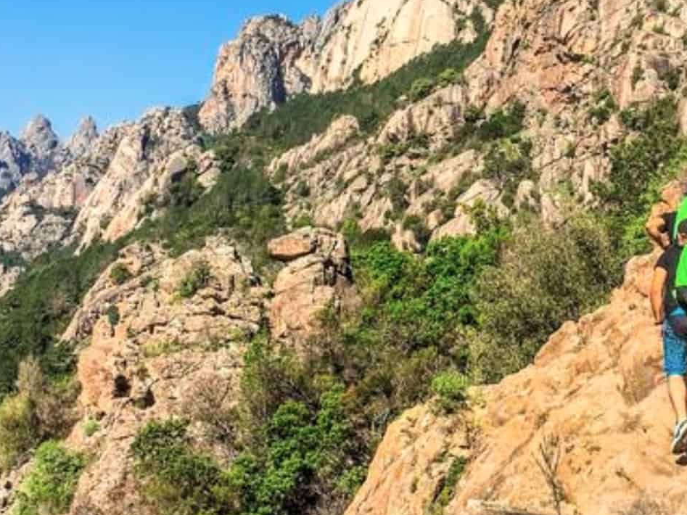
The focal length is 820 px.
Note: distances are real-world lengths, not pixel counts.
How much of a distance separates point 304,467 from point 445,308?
45.7 ft

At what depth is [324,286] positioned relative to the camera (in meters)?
48.6

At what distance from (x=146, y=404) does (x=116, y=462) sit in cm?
572

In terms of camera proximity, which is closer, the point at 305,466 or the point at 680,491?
the point at 680,491

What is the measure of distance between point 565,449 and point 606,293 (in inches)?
755

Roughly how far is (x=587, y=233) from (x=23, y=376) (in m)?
64.4

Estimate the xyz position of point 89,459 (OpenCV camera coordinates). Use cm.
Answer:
(-1339, 1066, 4552)

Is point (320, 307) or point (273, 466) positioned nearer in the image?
point (273, 466)

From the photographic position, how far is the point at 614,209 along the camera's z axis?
56.2 m

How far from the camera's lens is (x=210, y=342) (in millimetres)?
45662

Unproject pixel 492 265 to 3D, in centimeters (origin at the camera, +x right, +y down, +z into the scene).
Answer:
(897, 44, 4895)

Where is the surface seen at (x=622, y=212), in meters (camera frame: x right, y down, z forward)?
(17.99, -2.87, 51.64)

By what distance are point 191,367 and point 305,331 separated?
6.22 meters

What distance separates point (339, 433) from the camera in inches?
1379

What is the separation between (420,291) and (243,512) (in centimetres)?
1971

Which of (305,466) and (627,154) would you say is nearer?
(305,466)

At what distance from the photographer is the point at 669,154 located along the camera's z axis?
70.4 m

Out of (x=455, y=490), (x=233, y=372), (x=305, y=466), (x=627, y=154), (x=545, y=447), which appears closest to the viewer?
(x=545, y=447)

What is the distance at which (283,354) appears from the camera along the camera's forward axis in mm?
41918

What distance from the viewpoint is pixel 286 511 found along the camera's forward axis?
33588 millimetres

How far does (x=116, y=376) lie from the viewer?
46434 mm

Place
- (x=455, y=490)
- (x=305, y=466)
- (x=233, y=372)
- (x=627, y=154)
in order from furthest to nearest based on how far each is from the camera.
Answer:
(x=627, y=154), (x=233, y=372), (x=305, y=466), (x=455, y=490)

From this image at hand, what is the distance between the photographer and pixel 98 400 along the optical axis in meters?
48.5
